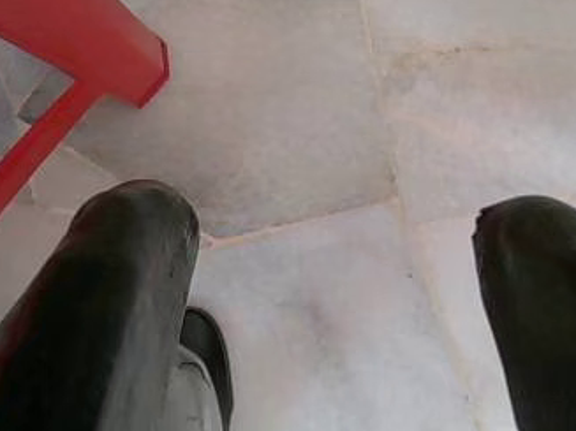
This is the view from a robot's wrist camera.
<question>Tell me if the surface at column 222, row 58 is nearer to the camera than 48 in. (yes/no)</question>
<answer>yes</answer>
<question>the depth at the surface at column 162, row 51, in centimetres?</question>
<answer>61.7 cm</answer>
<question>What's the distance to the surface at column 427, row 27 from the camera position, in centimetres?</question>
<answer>63.9 cm</answer>
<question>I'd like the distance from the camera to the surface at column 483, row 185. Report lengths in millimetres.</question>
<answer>639 mm</answer>
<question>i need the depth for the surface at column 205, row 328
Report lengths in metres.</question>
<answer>0.616 m</answer>
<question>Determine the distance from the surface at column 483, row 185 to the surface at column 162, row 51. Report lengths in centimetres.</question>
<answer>30.8 cm</answer>
